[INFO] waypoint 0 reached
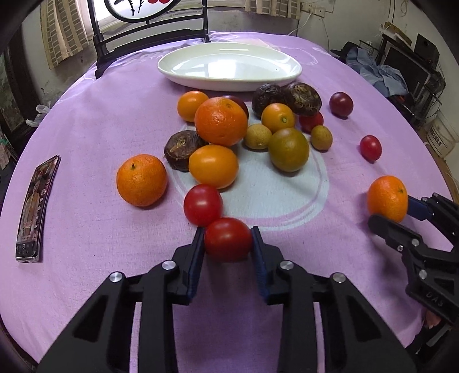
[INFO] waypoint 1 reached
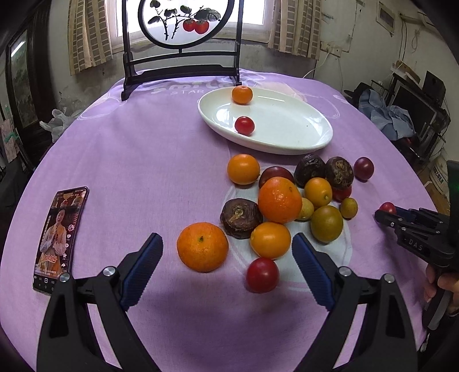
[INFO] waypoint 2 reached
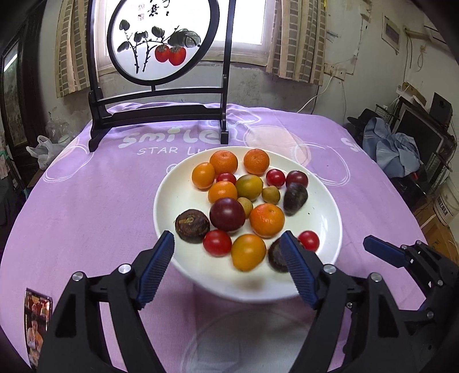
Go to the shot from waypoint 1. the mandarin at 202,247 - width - 0.044 metres
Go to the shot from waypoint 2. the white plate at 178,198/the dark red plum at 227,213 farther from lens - the white plate
